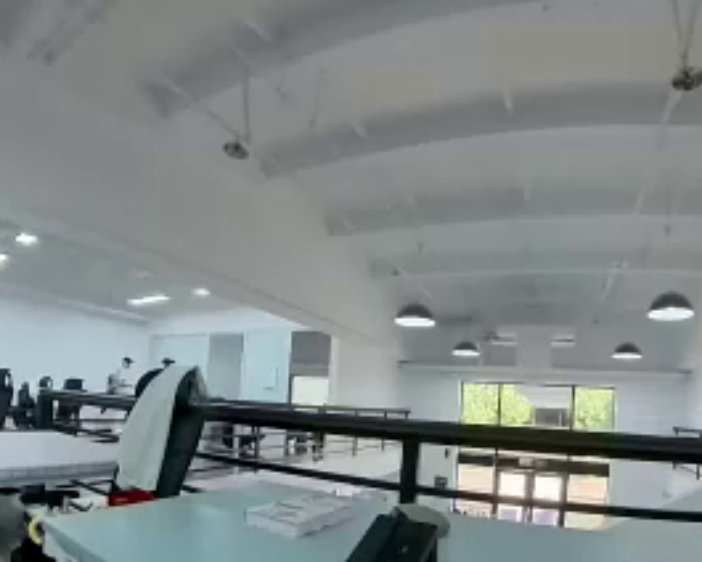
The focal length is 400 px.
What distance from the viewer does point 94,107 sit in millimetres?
3285

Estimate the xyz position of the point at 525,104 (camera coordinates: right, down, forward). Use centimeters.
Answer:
(154.6, -170.3, 356.4)

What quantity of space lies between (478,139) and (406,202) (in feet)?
4.551

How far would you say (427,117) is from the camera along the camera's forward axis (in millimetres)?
4021

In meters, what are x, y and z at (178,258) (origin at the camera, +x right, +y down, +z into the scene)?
(-1.704, -0.273, 4.001)

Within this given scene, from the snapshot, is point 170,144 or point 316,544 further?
point 170,144

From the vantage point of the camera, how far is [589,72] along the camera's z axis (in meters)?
3.039

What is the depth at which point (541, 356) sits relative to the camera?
6.036 meters

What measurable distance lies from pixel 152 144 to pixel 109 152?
0.451 m

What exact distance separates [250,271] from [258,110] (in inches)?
70.01

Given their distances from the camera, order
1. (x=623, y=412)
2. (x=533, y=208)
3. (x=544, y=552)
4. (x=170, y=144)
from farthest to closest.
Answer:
1. (x=623, y=412)
2. (x=533, y=208)
3. (x=170, y=144)
4. (x=544, y=552)

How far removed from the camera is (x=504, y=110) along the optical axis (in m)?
3.687

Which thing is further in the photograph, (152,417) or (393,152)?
(393,152)

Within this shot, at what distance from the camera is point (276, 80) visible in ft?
11.741

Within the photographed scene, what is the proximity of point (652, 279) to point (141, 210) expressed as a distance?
20.955 ft

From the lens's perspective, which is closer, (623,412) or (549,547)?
(549,547)

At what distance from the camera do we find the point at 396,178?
15.932 ft

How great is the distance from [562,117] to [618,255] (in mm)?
2462

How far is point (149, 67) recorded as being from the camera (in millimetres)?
3180

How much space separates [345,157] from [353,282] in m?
2.410

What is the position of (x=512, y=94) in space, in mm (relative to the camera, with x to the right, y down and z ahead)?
(1391, -1753, 3499)

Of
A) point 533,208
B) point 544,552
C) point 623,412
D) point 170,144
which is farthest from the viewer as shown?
point 623,412

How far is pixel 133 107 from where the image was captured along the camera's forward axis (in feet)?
11.648
